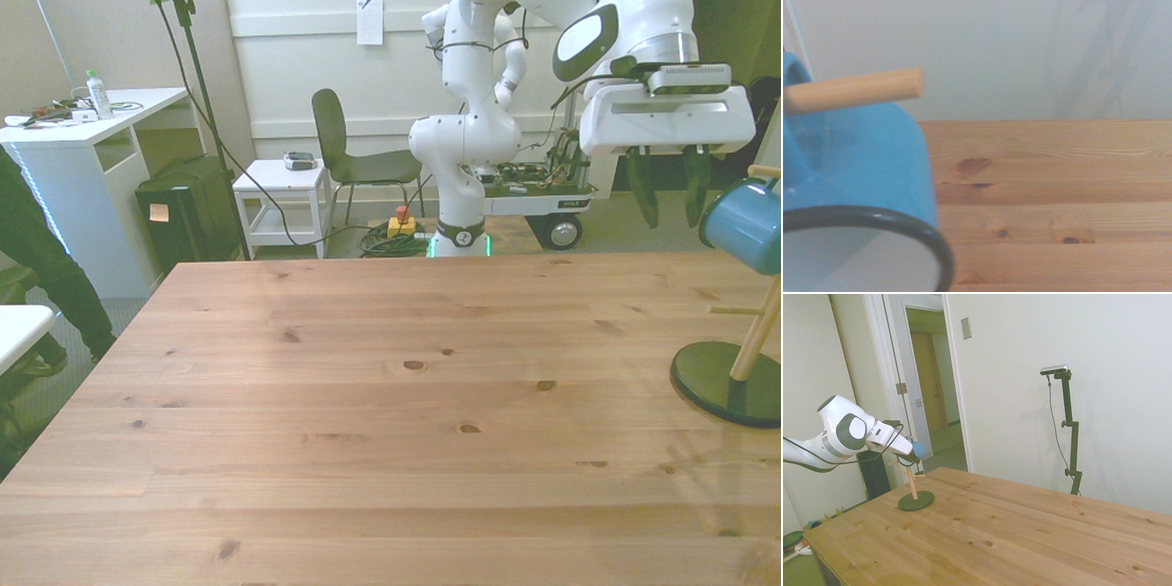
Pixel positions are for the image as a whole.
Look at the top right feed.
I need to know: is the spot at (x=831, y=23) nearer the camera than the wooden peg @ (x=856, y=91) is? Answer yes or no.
No.

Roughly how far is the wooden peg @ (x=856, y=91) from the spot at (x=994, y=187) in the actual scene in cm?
Around 39.0 cm.

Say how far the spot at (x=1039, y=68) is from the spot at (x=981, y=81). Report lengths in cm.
Around 13.9 cm.

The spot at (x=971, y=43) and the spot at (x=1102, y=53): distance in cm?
Around 29.3 cm.

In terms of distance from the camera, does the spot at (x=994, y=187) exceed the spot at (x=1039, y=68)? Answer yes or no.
No.

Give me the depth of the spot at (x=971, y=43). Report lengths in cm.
Around 80.9 cm.

